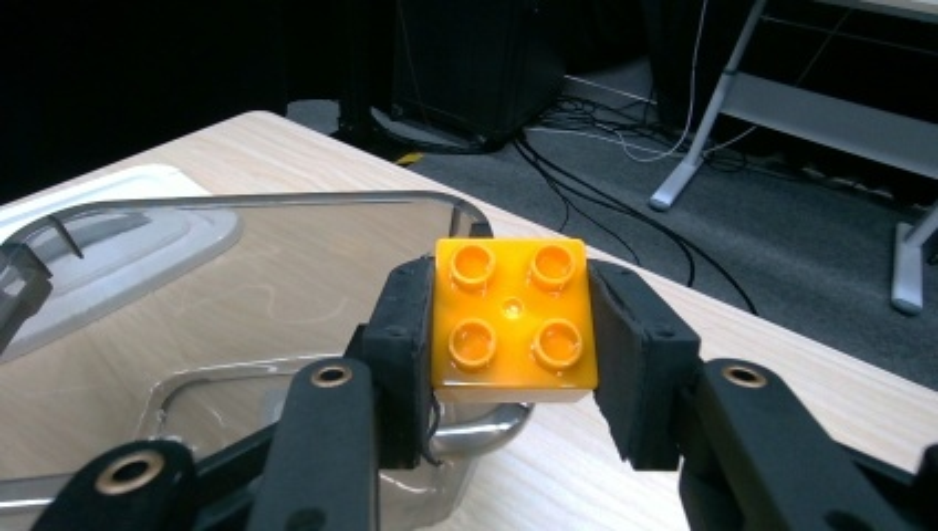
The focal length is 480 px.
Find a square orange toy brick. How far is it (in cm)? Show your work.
Location: (512, 317)
Edges: (514, 240), (514, 401)
Apparent size = 401 - 240 = 161 px
Actual size ~ 3.3 cm
Depth = focal length * actual size / apparent size = 480 * 3.3 / 161 = 9.8 cm
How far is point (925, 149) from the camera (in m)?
1.524
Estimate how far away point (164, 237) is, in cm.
26.8
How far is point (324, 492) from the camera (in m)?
0.048
